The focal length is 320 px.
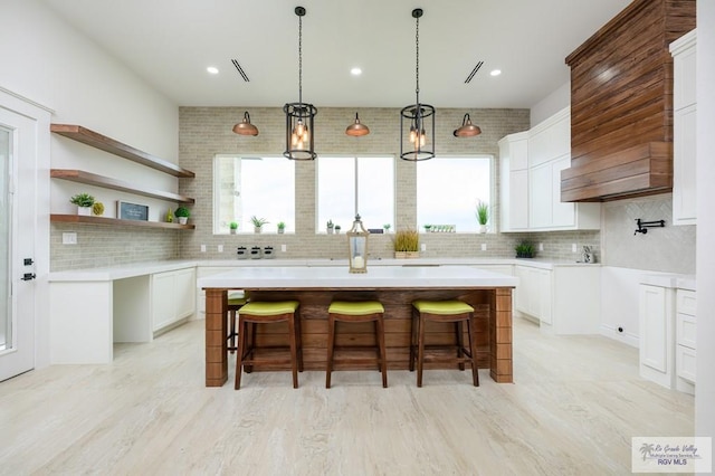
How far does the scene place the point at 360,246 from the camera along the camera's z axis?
9.39 feet

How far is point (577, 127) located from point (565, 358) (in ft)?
8.53

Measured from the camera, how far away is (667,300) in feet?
8.49

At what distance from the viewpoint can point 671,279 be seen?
2.56m

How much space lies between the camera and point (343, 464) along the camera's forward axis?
5.69 ft

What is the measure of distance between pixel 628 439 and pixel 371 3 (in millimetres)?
3932

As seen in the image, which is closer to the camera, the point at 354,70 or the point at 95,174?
the point at 95,174

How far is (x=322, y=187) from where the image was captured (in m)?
5.70

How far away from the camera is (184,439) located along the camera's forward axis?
1952mm

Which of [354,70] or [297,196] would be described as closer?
[354,70]

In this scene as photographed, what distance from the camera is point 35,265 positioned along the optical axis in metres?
2.99

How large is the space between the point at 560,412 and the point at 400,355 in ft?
4.12

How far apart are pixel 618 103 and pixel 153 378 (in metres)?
5.04

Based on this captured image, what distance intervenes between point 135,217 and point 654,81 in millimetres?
5828

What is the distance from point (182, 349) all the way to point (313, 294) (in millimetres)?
1856

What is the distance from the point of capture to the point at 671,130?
2.65 meters

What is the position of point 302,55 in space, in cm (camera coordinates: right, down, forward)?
(-68, -223, 394)

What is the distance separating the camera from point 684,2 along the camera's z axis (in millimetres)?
2688

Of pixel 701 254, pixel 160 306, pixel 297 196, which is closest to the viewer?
pixel 701 254

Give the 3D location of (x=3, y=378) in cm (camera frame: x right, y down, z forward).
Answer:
(-297, 118, 271)

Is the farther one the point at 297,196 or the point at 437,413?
the point at 297,196

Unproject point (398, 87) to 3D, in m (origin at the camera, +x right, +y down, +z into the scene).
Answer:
(0.60, -2.23, 4.78)

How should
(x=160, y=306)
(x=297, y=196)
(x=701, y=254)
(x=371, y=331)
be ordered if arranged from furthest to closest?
(x=297, y=196) > (x=160, y=306) > (x=371, y=331) > (x=701, y=254)
